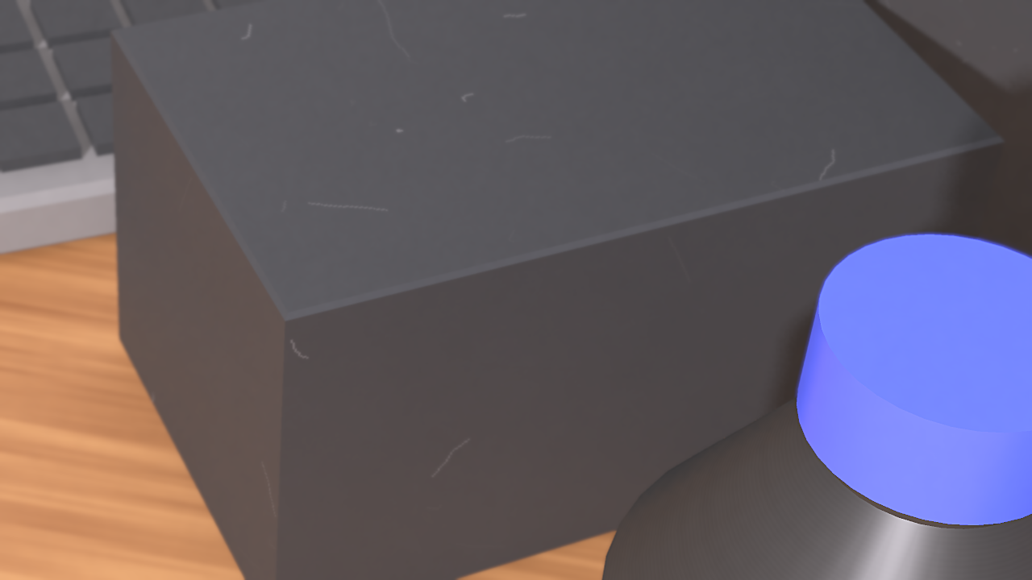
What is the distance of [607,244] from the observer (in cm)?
36.0

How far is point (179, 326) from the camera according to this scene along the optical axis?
1.292ft

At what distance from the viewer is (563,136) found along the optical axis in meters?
0.378

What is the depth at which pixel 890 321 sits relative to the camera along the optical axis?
233 mm

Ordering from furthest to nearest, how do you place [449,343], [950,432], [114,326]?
[114,326], [449,343], [950,432]

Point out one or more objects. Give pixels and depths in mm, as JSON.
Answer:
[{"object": "box", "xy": [497, 251], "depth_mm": 354}]

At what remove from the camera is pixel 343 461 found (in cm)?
36.5

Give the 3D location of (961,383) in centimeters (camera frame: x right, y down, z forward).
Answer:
(4.4, 0.9, 22.7)

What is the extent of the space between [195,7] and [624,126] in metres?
0.145

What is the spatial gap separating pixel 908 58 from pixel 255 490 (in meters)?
0.137

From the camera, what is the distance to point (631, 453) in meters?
0.398

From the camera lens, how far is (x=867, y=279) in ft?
0.779

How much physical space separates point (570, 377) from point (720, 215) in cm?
3.7

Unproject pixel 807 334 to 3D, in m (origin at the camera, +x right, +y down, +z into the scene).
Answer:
(0.051, 0.008, 0.399)

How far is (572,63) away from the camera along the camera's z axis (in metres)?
0.394

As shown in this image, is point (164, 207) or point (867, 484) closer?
point (867, 484)

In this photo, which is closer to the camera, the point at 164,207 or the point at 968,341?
the point at 968,341

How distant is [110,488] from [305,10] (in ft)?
0.299
